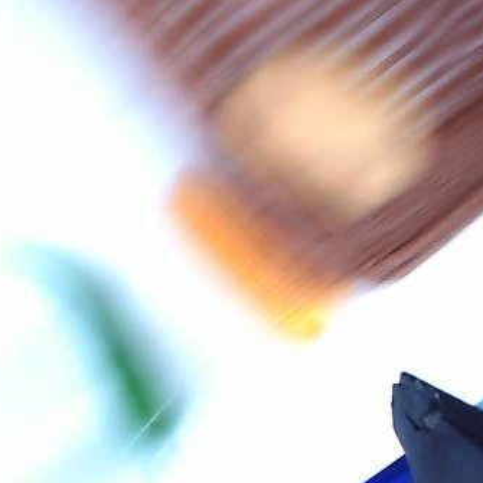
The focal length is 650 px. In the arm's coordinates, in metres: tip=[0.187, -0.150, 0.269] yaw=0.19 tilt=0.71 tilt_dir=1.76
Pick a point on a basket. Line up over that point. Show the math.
Basket: at (306, 3)
Where the gripper would land: (173, 469)
Offset right in the image ≈ 0.081 m
Offset up in the image ≈ 0.267 m
Image right, in the arm's axes = (cos(yaw), sin(yaw)) = (cos(0.19), sin(0.19)) = (0.982, 0.189)
Image up, in the arm's axes = (-sin(yaw), cos(yaw)) = (-0.189, 0.982)
Move = offset right × image right + offset up × image up = 0.081 × (0.982, 0.189) + 0.267 × (-0.189, 0.982) = (0.029, 0.278) m
New position = tip + move = (0.187, -0.150) + (0.029, 0.278) = (0.216, 0.128) m
Distance to move = √(0.029² + 0.278²) = 0.280 m
Lined up before the move (within 0.02 m)? 0.280 ≥ 0.02, so no
